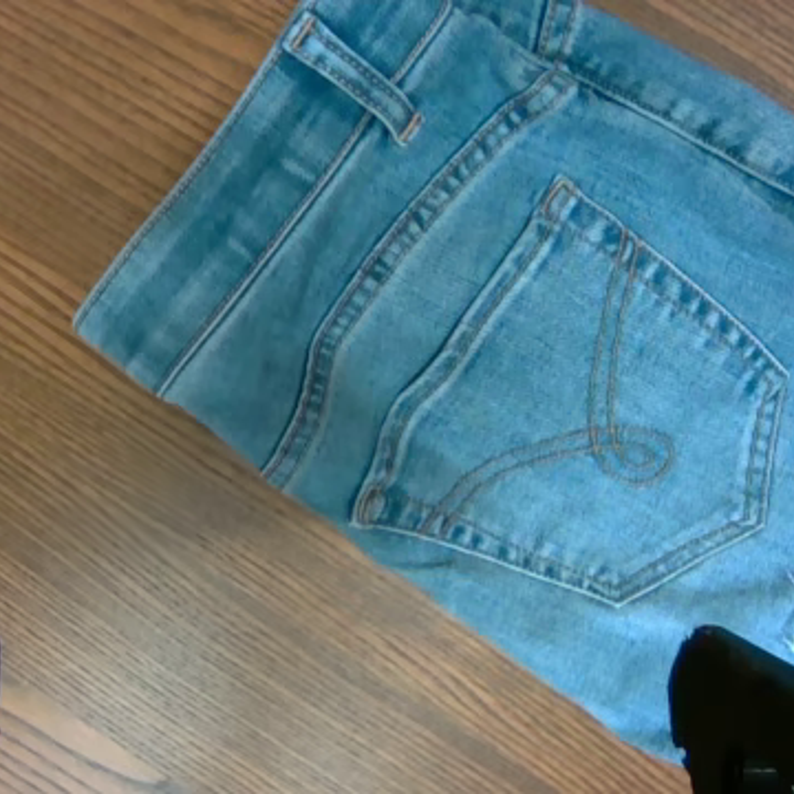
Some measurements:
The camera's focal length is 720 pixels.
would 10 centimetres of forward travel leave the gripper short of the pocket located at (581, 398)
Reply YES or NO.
YES

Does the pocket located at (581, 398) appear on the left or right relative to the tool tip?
Right

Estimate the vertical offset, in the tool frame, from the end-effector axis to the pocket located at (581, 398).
Down: 5.3 centimetres

